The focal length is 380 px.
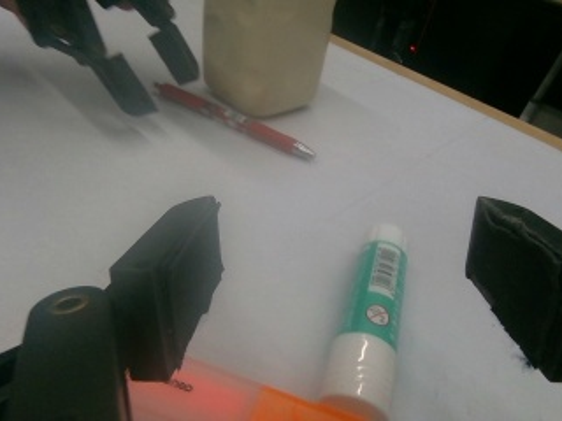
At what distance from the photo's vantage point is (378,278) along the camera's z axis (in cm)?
16.3

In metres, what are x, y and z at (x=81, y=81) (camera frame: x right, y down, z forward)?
(-0.157, -0.103, 0.316)

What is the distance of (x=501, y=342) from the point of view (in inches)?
6.92

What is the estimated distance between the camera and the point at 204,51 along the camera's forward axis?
0.310m

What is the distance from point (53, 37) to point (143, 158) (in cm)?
7.9

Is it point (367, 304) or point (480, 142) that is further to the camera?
point (480, 142)

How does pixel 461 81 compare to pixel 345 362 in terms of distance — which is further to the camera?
pixel 461 81

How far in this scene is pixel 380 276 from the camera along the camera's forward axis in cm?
16.4

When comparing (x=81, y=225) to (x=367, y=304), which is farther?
(x=81, y=225)

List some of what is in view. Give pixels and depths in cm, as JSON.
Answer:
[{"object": "orange highlighter", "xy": [232, 397], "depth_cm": 12.9}, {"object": "green-and-white glue stick", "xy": [367, 307], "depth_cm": 15.0}]

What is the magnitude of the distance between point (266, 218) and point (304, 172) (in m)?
0.057

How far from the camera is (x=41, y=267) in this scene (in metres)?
0.177

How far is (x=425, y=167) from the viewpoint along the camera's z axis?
0.962 ft

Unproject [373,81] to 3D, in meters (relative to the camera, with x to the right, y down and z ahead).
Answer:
(0.105, -0.146, 0.424)

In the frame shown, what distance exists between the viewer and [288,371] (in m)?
0.154

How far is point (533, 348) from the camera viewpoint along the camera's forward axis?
0.239 feet

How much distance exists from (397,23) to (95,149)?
1848mm

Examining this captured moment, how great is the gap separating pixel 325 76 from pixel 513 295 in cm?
37.1
